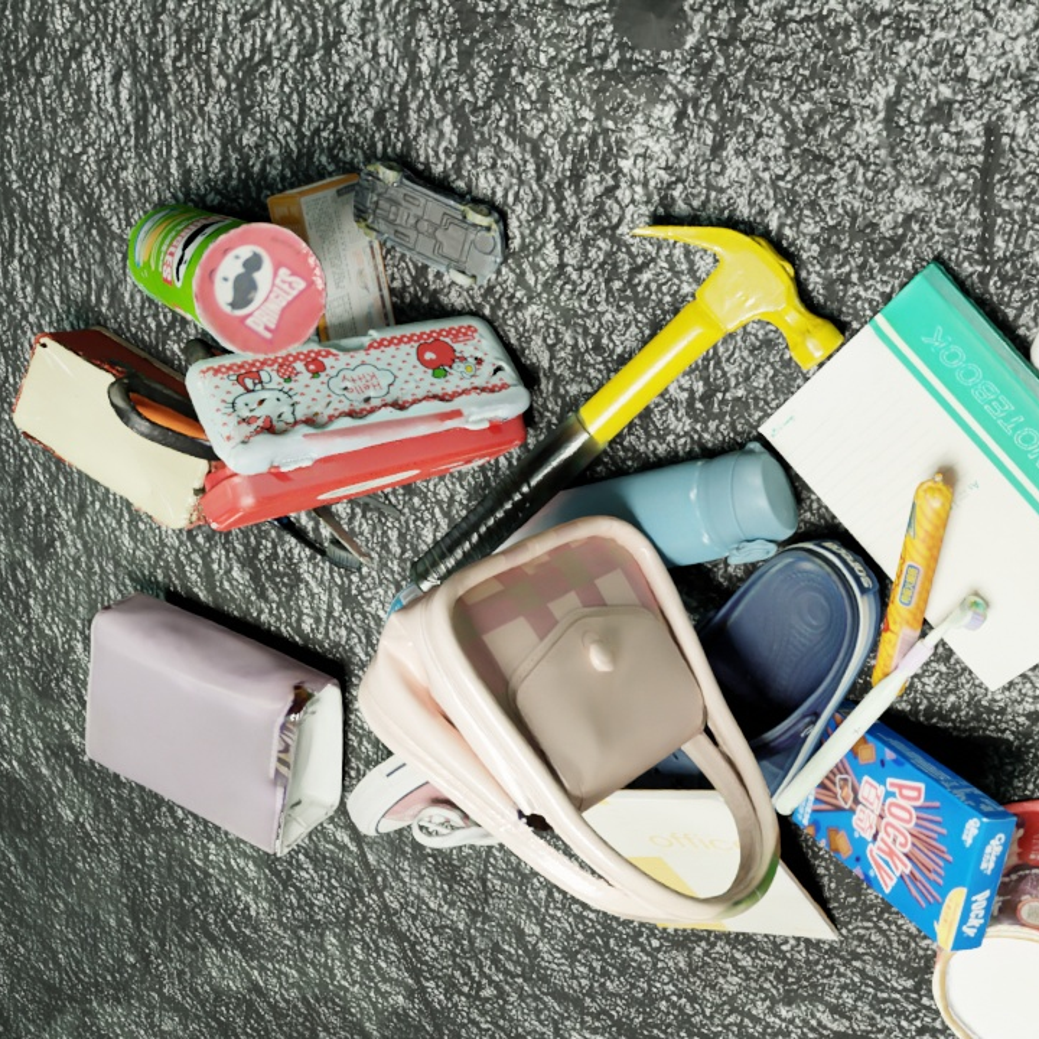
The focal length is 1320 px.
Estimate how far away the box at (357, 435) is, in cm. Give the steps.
Opposite edges: (210, 446), (527, 390)
Real span parallel to the image plane ≈ 19.5 cm
Span in the image = √((527 - 210)² + (446 - 390)²) = 322 px
Distance = focal length · real span / span in the image = 1320 · 19.5 / 322 = 79.9 cm
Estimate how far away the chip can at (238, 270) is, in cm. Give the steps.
Opposite edges: (126, 257), (325, 300)
Real span parallel to the image plane ≈ 12.4 cm
Span in the image = √((325 - 126)² + (300 - 257)²) = 204 px
Distance = focal length · real span / span in the image = 1320 · 12.4 / 204 = 80.2 cm
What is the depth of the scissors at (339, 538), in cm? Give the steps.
Opposite edges: (186, 344), (360, 570)
Real span parallel to the image plane ≈ 18.8 cm
Span in the image = √((360 - 186)² + (570 - 344)²) = 285 px
Distance = focal length · real span / span in the image = 1320 · 18.8 / 285 = 87.1 cm
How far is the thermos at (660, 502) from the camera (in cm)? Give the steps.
Opposite edges: (501, 546), (788, 476)
Real span parallel to the image plane ≈ 18.5 cm
Span in the image = √((788 - 501)² + (546 - 476)²) = 295 px
Distance = focal length · real span / span in the image = 1320 · 18.5 / 295 = 82.8 cm
